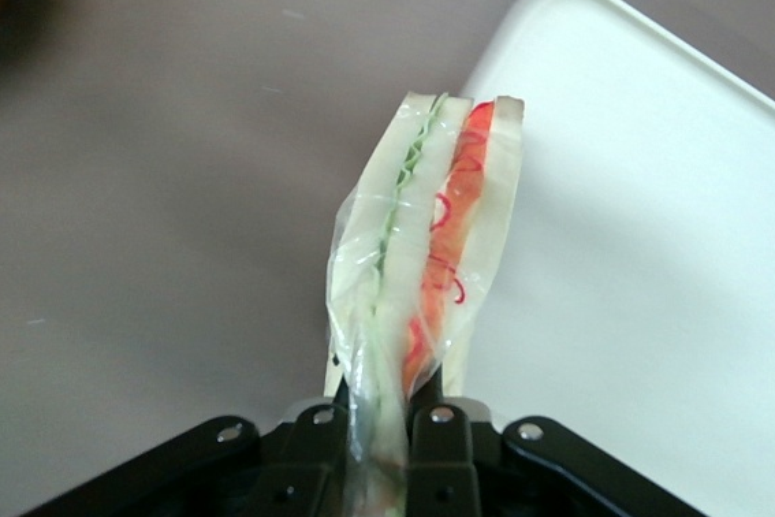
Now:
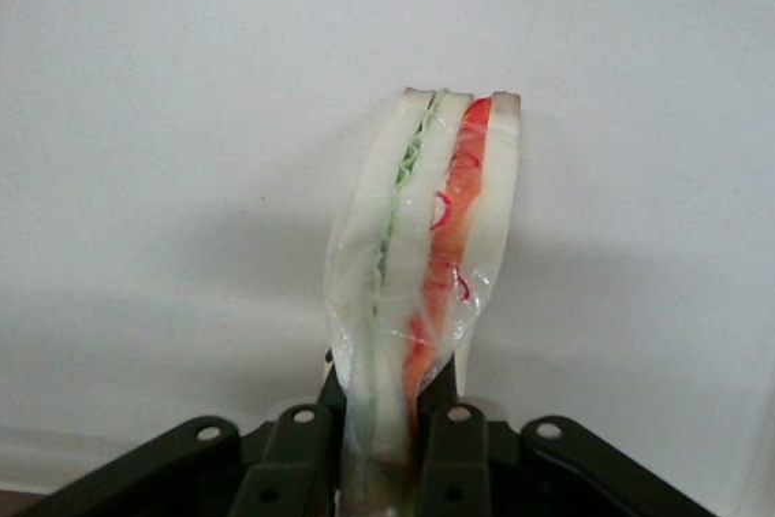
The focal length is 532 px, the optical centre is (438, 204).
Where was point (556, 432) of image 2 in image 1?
on the gripper
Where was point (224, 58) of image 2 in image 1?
[611, 197]
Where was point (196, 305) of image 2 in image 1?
[524, 329]
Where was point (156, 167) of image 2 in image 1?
[540, 246]
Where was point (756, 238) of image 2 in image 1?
out of view
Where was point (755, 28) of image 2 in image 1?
out of view
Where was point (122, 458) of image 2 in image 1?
on the gripper
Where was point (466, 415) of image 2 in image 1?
on the gripper
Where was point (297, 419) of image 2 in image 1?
on the gripper
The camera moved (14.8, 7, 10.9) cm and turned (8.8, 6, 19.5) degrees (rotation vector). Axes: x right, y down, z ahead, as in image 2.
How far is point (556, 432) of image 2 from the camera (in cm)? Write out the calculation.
Same point in image 1: it moves with the camera, so can't triangulate
Depth ≈ 10.8 cm
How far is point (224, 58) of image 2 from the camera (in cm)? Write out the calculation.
Same point in image 1: (611, 197)
Lens distortion: small
With the camera's turn undone = (611, 197) rotated by (-8.8, -6, -19.5) degrees = (554, 230)
Parallax in x = 554 − 224 = 330 px
Pixels from centre = 554 − 438 = 116 px
Depth = (focal length × move right − pixels from centre × move ahead) ÷ parallax = (532 × 14.8 − 116 × 10.9) ÷ 330 = (7873.6 − 1264.4) ÷ 330 = 6609.2 ÷ 330 = 20.0 cm
